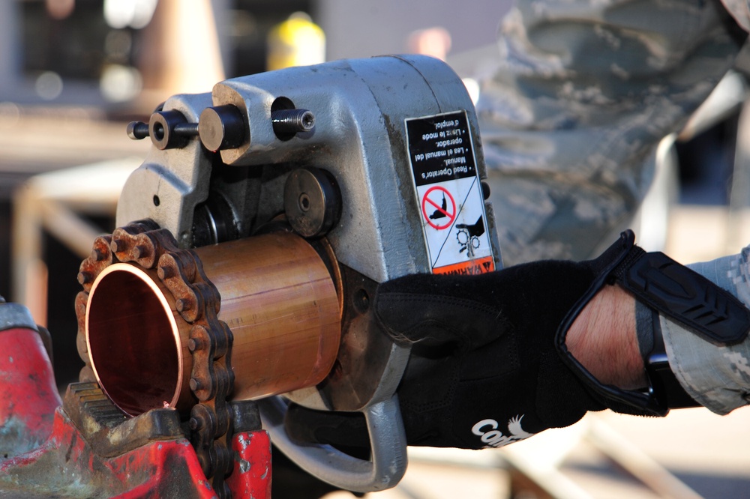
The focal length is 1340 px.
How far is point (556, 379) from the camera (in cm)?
79.3
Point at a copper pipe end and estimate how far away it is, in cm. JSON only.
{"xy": [135, 339], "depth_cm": 78.7}
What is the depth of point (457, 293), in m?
0.751
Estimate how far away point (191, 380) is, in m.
0.716
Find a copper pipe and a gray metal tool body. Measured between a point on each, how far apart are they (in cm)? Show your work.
Copper pipe: at (250, 307), depth ≈ 73.8 cm
Gray metal tool body: at (335, 202), depth ≈ 75.9 cm
Gap across the image ≈ 7.5 cm
Depth gap = 75.9 − 73.8 = 2.1 cm
Straight-line distance = √(gap across the image² + depth gap²) = √(7.5² + 2.1²) = 7.8 cm
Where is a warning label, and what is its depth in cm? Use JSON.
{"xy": [449, 193], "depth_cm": 77.9}
